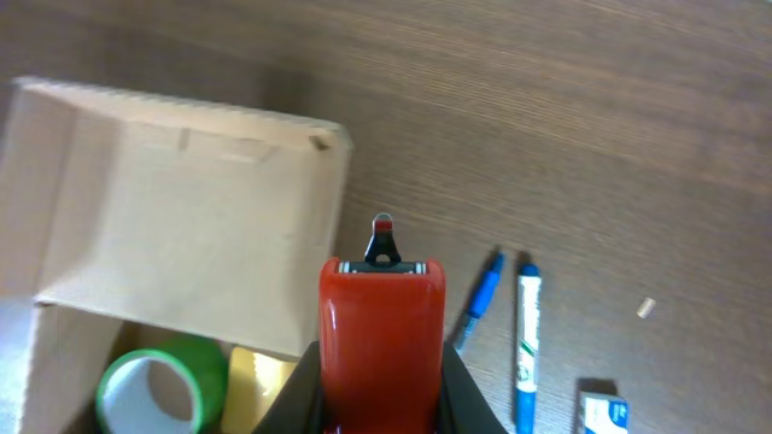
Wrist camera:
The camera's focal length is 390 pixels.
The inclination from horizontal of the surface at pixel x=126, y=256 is 3 deg.
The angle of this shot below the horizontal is 85 deg.
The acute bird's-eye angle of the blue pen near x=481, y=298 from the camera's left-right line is 64 deg.
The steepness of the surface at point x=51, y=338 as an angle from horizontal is 88 deg.
